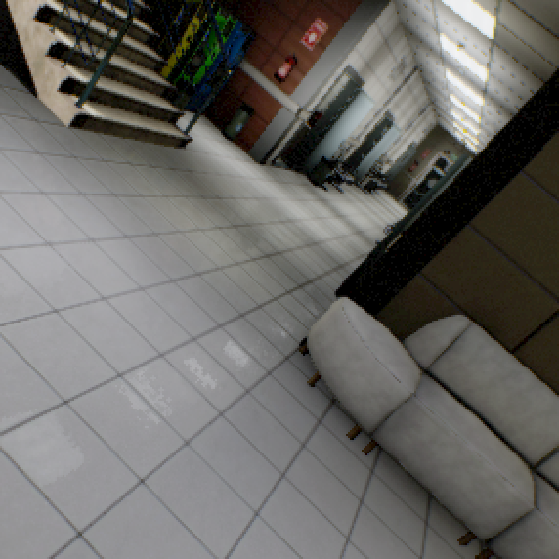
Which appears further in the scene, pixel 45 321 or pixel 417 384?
pixel 417 384

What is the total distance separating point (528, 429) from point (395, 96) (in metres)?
13.6

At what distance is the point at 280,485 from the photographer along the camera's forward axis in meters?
3.43

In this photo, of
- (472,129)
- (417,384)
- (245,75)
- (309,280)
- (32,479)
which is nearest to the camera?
(32,479)

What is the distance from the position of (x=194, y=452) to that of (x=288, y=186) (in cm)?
923

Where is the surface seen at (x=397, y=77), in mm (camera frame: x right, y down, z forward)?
(2578, -4556, 15677)

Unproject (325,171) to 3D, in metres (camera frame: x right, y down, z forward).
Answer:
(0.89, -2.29, 14.39)

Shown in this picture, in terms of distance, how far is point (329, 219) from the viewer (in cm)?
1212

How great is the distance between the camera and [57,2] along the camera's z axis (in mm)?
6352

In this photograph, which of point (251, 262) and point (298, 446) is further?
point (251, 262)

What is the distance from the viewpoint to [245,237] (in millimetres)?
7089

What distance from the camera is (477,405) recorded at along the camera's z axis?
491cm

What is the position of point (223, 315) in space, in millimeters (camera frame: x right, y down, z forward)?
(-454, 298, 4836)

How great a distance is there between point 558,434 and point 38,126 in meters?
4.84

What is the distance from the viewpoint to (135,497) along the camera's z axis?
253 centimetres

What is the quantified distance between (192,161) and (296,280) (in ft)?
7.72

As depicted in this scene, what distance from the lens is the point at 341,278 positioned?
346 inches

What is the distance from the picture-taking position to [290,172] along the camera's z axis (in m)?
13.5

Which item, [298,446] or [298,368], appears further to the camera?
[298,368]

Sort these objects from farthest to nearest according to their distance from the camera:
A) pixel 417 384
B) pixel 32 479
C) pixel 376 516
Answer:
pixel 417 384
pixel 376 516
pixel 32 479

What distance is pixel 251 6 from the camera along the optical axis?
1142 cm

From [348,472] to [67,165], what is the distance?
129 inches

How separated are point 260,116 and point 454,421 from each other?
822 centimetres
